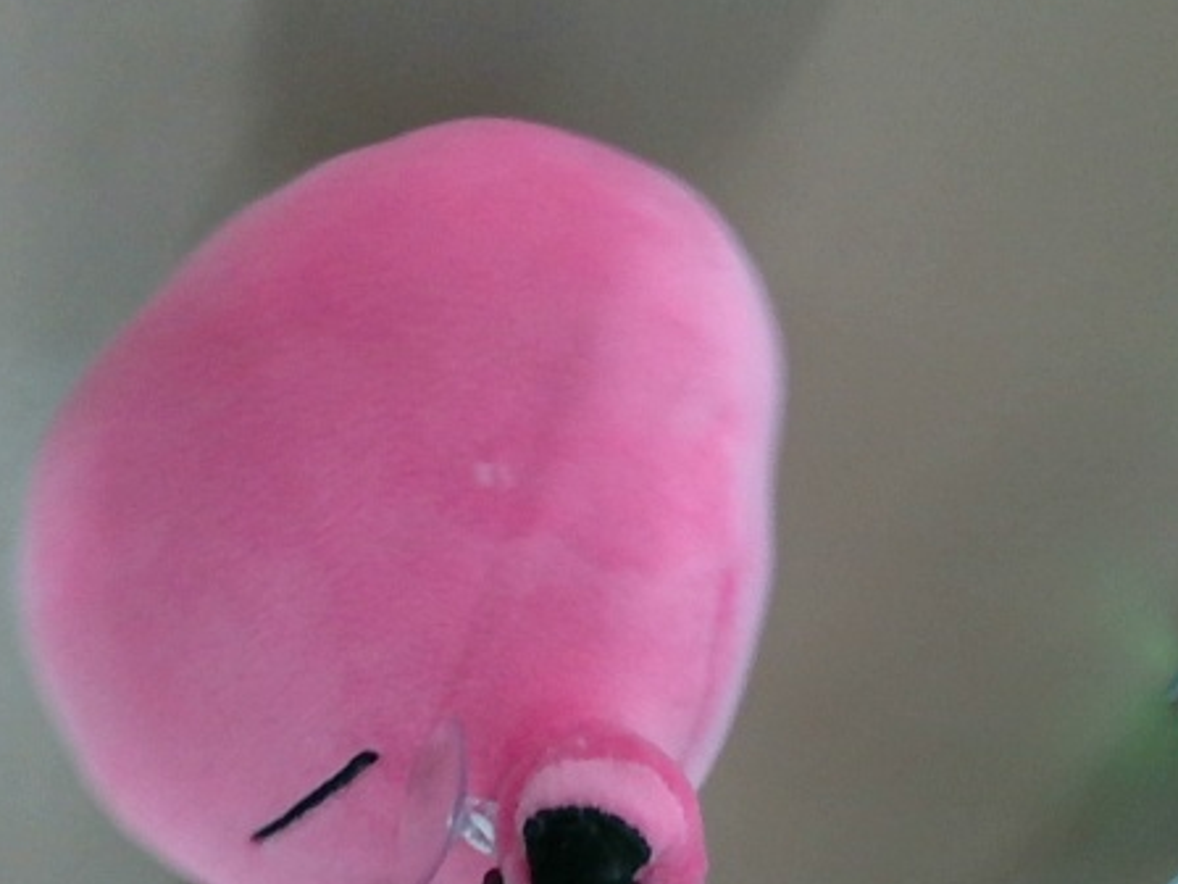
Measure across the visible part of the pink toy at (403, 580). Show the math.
Actual size ≈ 13.4 cm
Endpoints: (24, 561), (765, 599)
Size in pixels = √((765 − 24)² + (599 − 561)²) = 742 px
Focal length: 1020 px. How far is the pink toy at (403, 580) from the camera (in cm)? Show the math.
Distance = focal length × actual size / size in pixels = 1020 × 13.4 / 742 = 18.4 cm
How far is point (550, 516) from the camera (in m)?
0.179
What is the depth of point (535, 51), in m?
0.331
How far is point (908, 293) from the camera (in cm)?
42.0
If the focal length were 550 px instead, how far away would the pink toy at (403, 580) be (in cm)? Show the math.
Distance = focal length × actual size / size in pixels = 550 × 13.4 / 742 = 9.9 cm
